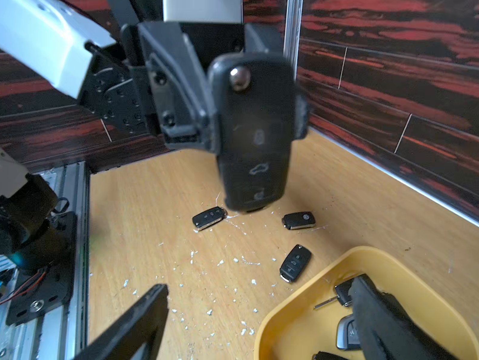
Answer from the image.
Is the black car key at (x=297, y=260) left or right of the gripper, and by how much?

7.1 centimeters to the right

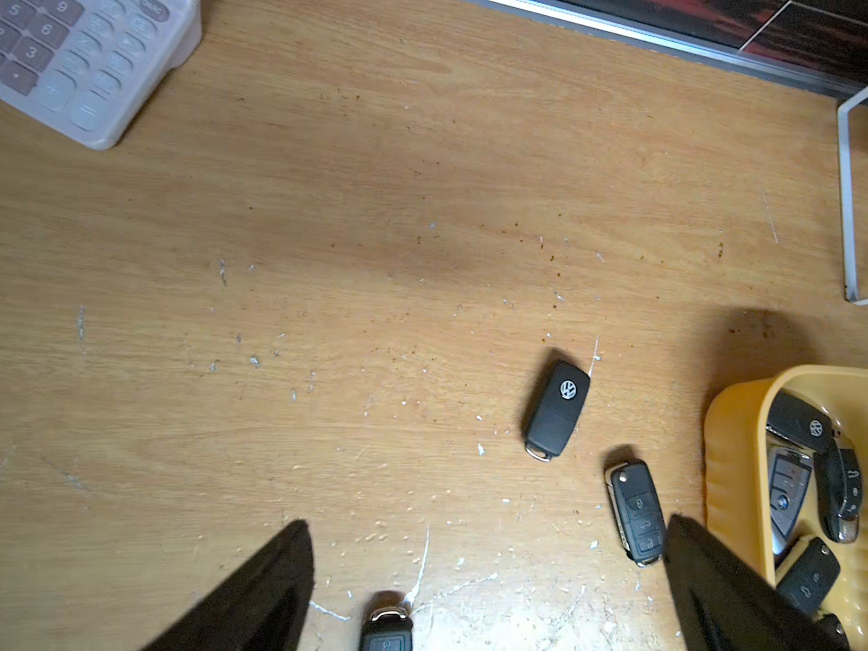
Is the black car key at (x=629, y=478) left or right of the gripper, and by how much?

10.6 centimeters to the right

